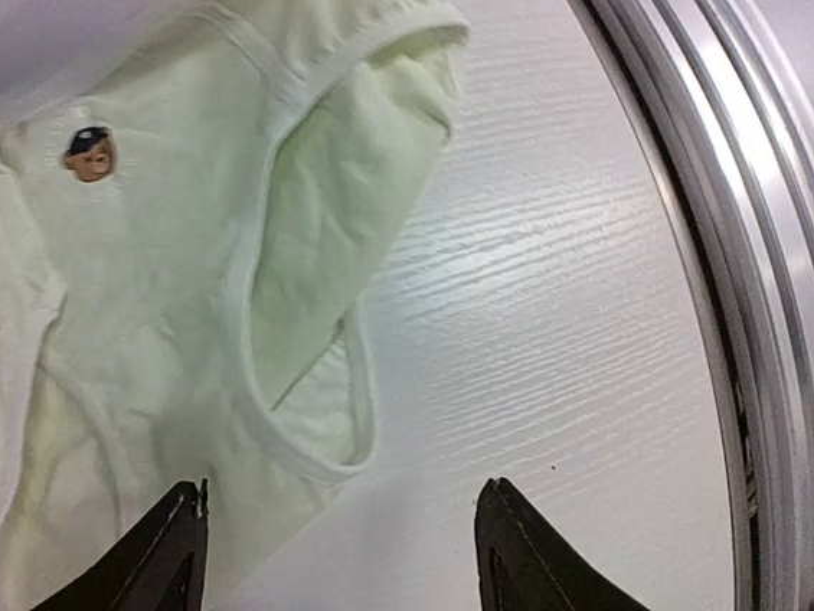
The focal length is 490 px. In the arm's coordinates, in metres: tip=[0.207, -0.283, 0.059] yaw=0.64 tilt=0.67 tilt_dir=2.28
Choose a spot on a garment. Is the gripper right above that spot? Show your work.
Garment: at (146, 258)
Going straight down, the gripper lands at: (350, 460)
Gap right in the picture ≈ -0.073 m
Gap up in the picture ≈ 0.067 m
Picture right, in the arm's axes = (cos(yaw), sin(yaw)) = (cos(0.64), sin(0.64)) = (0.802, 0.597)
Picture up, in the arm's axes = (-sin(yaw), cos(yaw)) = (-0.597, 0.802)
Move = gap right · picture right + gap up · picture up = -0.073 · (0.802, 0.597) + 0.067 · (-0.597, 0.802) = (-0.099, 0.010) m
Target = tip + move = (0.207, -0.283) + (-0.099, 0.010) = (0.108, -0.273) m
Length of the move = √((-0.099)² + 0.010²) = 0.100 m
Lined up (within 0.02 m)? 0.100 ≥ 0.02, so no
